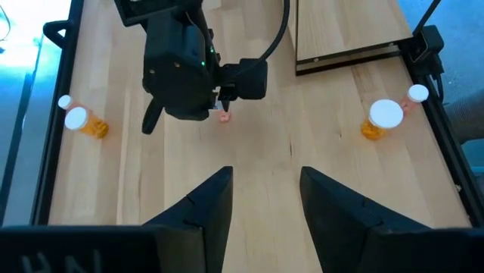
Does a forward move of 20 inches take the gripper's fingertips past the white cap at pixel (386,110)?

Yes

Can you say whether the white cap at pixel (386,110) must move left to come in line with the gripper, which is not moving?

Yes

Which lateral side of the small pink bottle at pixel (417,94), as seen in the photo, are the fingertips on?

Left

